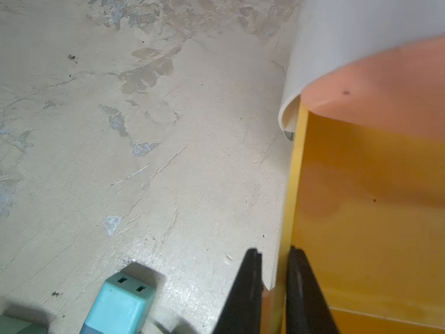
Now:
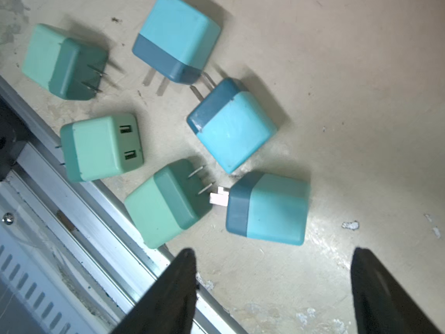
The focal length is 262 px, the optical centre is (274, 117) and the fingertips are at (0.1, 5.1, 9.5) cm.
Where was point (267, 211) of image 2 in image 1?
out of view
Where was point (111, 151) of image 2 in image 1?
out of view
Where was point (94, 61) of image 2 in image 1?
out of view
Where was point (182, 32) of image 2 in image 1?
[124, 317]
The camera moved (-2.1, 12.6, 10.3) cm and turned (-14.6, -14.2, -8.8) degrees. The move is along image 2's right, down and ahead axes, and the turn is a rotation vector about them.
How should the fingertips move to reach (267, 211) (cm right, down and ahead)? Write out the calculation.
Match in image 1: out of view, so can't triangulate
Depth by eye ≈ 14.6 cm
Right of the camera ≈ -0.4 cm
Down from the camera ≈ 4.9 cm
Offset = (right, down, depth) - fingertips = (-0.4, 4.9, 14.6) - (0.1, 5.1, 9.5) = (-0.5, -0.2, 5.1) cm
Between the fingers? no
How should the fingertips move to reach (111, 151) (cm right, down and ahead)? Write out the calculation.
Match in image 1: out of view, so can't triangulate
Depth by eye ≈ 18.3 cm
Right of the camera ≈ -11.4 cm
Down from the camera ≈ 2.2 cm
Offset = (right, down, depth) - fingertips = (-11.4, 2.2, 18.3) - (0.1, 5.1, 9.5) = (-11.5, -2.9, 8.8) cm
Between the fingers? no
